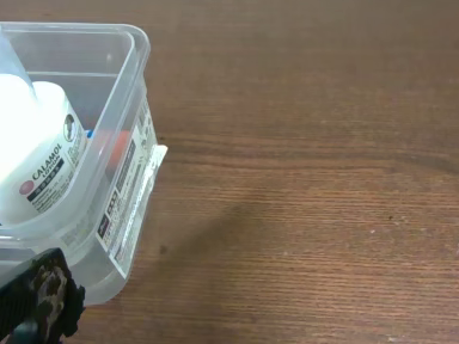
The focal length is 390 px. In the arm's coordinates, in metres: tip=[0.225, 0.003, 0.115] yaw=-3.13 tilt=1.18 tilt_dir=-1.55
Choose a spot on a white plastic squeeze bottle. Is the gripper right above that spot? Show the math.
White plastic squeeze bottle: pixel (23, 147)
Going straight down, the gripper lands: below the image
Gap right in the image ≈ -0.095 m
Gap up in the image ≈ 0.061 m
Image right, in the arm's axes = (cos(yaw), sin(yaw)) = (cos(-3.13), sin(-3.13)) = (-1.000, -0.012)
Image up, in the arm's axes = (-sin(yaw), cos(yaw)) = (0.012, -1.000)
Move = gap right × image right + gap up × image up = -0.095 × (-1.000, -0.012) + 0.061 × (0.012, -1.000) = (0.096, -0.060) m
Goal = tip + move = (0.225, 0.003) + (0.096, -0.060) = (0.321, -0.057) m
Distance to move = √(0.096² + (-0.060)²) = 0.113 m
Lined up (within 0.02 m)? 0.113 ≥ 0.02, so no
